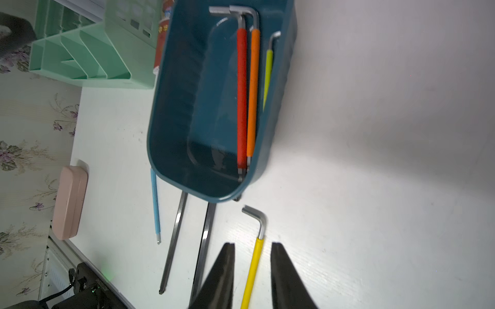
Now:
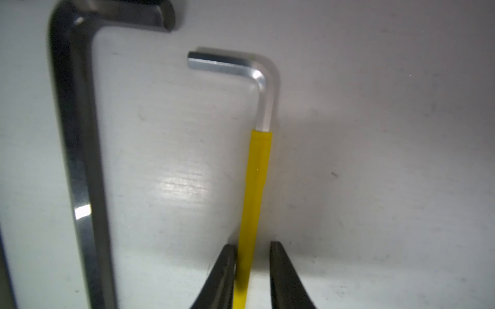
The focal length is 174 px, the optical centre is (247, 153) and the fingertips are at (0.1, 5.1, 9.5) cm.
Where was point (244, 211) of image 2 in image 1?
[252, 260]
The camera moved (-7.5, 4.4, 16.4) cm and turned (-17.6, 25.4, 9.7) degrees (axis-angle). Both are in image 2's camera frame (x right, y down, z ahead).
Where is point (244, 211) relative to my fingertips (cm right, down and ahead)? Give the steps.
Match in image 1: (252, 260)
Lens distortion: small, but non-square pixels can throw off triangulation
Depth by eye ≈ 7.5 cm
Right of the camera ≈ -0.1 cm
Down from the camera ≈ 2.3 cm
Offset = (right, down, depth) - fingertips = (-0.1, 2.3, 7.5) - (0.1, 5.1, 9.5) = (-0.2, -2.8, -2.0) cm
Would the fingertips close on that exact spot? no
